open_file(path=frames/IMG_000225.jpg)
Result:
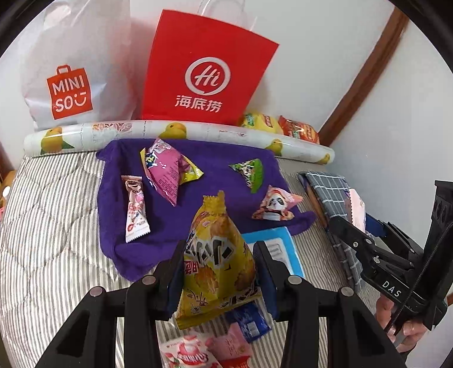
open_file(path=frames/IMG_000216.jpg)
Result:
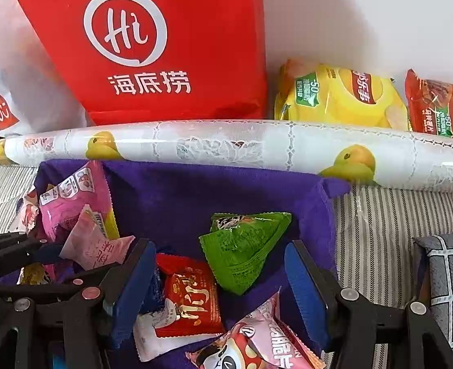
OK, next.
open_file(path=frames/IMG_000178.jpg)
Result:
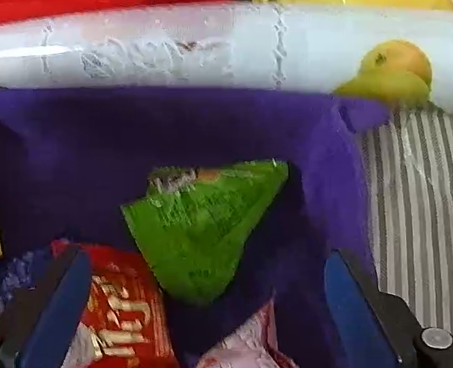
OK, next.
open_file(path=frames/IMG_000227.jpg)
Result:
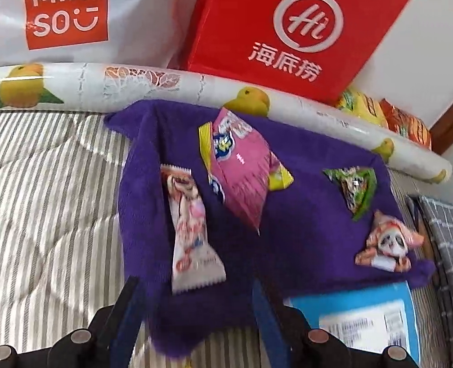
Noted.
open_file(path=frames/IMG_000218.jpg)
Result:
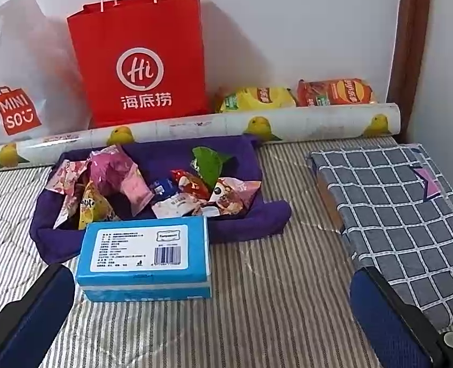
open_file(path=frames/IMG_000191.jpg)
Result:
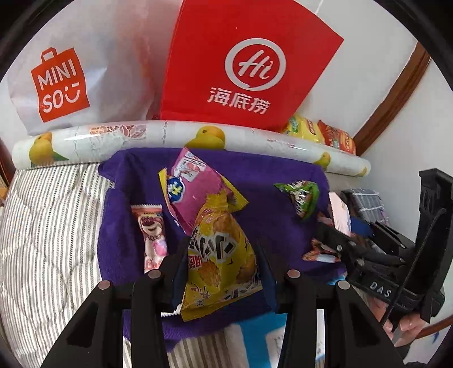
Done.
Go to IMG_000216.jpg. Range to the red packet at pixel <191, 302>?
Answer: 161 mm
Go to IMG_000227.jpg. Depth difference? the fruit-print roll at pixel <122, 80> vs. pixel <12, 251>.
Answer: 80 mm
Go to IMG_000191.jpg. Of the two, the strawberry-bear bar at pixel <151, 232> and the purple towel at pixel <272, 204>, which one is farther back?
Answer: the purple towel
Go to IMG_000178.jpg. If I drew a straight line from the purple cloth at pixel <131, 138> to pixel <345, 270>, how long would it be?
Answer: 157 mm
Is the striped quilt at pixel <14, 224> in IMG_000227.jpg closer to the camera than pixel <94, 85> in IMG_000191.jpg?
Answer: no
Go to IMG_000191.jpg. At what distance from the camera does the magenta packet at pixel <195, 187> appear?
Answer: 158 mm
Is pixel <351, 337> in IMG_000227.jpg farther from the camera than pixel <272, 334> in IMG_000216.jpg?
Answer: yes
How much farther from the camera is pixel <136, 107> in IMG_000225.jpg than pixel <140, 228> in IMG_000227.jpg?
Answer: 158 mm
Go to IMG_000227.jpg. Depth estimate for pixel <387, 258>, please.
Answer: 264 mm
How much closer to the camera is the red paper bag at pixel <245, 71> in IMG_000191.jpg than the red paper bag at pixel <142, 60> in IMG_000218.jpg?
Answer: 345 mm
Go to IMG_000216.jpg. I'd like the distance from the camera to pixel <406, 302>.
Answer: 170 mm
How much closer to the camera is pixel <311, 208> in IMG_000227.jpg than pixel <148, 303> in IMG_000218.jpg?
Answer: 72 mm
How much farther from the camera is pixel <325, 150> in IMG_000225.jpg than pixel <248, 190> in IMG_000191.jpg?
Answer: 285 mm
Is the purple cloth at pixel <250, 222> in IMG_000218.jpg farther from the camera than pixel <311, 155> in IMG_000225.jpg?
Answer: no
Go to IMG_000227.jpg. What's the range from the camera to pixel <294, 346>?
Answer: 70 mm
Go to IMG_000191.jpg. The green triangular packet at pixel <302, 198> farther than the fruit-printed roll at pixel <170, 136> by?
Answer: 44 mm
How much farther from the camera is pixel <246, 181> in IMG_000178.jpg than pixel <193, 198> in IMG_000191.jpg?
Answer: 31 mm
